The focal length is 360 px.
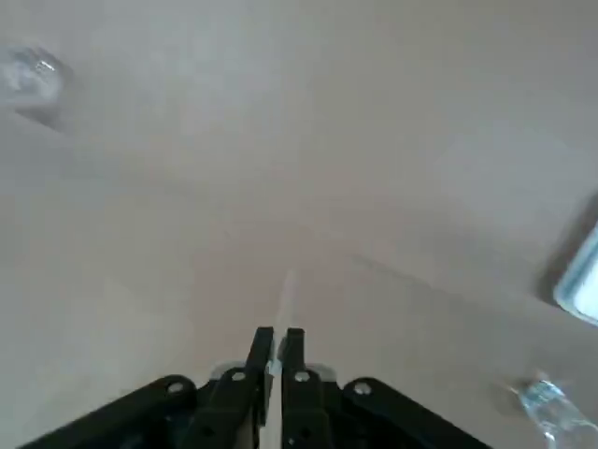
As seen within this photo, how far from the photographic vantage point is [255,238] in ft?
1.512

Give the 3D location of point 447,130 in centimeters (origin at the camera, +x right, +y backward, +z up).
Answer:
(16.7, -41.2, 11.3)

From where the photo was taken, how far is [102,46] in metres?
0.416

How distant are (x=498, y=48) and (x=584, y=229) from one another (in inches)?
9.28

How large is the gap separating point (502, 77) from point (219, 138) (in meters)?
0.326

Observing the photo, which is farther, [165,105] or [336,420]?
[165,105]

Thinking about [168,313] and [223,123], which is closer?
[223,123]

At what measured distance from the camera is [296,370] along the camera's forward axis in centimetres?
11.2

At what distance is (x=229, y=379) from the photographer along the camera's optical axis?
0.349ft

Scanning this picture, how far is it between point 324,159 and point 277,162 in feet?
0.187

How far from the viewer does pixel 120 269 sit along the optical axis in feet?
1.596

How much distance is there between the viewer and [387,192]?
1.426 ft

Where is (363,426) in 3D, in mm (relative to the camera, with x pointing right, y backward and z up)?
(17, -98, -53)

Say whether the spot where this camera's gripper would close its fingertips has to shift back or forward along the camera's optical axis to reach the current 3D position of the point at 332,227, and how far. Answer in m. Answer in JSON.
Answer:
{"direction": "forward", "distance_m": 0.294}

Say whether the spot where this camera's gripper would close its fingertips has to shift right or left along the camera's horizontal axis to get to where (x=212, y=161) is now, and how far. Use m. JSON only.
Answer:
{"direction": "left", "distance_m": 0.099}

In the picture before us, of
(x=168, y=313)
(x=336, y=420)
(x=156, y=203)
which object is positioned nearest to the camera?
(x=336, y=420)

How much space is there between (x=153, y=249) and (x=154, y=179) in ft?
0.304

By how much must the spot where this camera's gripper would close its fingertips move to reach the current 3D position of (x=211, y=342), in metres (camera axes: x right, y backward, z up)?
(-0.116, -0.348, -0.107)

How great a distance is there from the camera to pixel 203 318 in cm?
49.5

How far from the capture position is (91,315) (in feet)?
1.667

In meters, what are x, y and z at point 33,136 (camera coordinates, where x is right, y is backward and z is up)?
(-0.334, -0.449, 0.117)

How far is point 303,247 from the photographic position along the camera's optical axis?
1.508ft

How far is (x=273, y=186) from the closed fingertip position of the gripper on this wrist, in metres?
0.306

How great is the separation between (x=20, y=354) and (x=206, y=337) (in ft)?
0.953

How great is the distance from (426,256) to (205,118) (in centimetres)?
31.7

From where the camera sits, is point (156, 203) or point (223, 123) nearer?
point (223, 123)

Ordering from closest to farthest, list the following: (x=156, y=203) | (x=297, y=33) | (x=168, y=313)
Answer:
(x=297, y=33), (x=156, y=203), (x=168, y=313)
